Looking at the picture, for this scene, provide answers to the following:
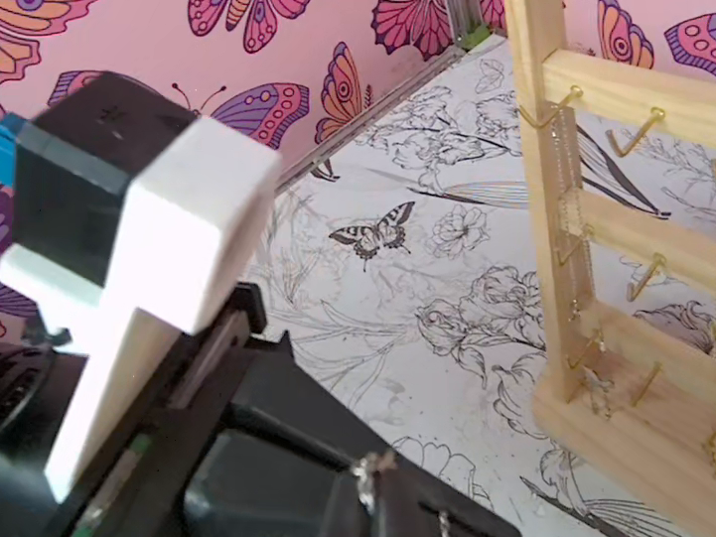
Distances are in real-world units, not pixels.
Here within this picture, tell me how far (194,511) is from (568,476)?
0.365m

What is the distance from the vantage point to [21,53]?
0.606 m

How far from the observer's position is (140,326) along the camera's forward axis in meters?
0.146

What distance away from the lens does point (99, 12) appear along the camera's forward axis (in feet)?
2.049

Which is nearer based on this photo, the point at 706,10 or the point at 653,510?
the point at 653,510

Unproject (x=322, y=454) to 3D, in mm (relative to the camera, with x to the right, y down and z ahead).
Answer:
(-9, 40, 176)

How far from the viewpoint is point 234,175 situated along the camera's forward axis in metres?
0.133

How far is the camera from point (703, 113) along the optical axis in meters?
0.267

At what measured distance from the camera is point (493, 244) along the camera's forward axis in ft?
2.011

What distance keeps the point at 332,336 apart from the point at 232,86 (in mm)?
309

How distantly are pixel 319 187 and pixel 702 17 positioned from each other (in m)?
0.420

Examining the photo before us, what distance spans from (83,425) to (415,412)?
0.400 m

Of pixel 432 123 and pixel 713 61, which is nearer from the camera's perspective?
pixel 713 61

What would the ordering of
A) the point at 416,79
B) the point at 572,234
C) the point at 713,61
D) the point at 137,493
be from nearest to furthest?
the point at 137,493
the point at 572,234
the point at 713,61
the point at 416,79

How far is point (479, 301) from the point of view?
1.902 feet

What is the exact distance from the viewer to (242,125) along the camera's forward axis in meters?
0.777

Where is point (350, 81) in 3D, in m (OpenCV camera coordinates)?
(-0.010, -0.227, 0.835)

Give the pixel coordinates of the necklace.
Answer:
[445, 531]
